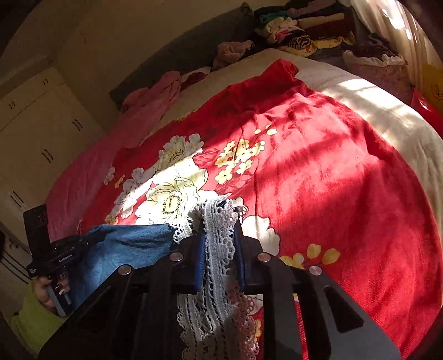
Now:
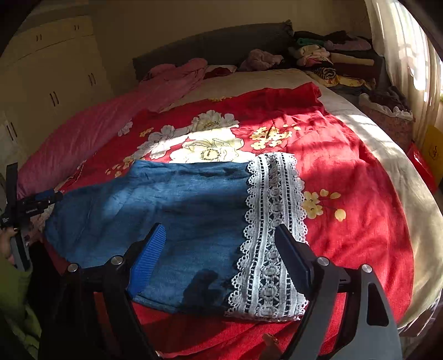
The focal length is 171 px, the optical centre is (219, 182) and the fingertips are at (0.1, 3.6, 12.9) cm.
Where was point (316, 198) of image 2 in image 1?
[299, 265]
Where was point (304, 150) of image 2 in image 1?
[280, 174]
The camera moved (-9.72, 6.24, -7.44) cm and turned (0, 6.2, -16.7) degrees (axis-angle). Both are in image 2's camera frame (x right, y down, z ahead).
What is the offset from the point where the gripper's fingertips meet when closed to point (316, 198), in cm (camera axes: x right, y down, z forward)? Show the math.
Same point in image 1: (299, 265)
Lens distortion: too large to triangulate
Depth by eye ≈ 19.9 cm
Right of the camera ≈ 12.7 cm
Down from the camera ≈ 2.2 cm
From the fingertips = (right, down, depth) - fingertips = (12.7, 2.2, 19.9) - (0.1, 3.6, 12.9) = (12.6, -1.4, 7.0) cm
Between the fingers? no
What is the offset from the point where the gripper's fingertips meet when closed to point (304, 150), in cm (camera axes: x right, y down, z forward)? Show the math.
Same point in image 1: (280, 174)
Lens distortion: too large to triangulate
Depth by eye ≈ 26.4 cm
Right of the camera ≈ 14.6 cm
Down from the camera ≈ -5.4 cm
From the fingertips = (right, down, depth) - fingertips = (14.6, -5.4, 26.4) - (0.1, 3.6, 12.9) = (14.5, -9.0, 13.5) cm
Between the fingers? no
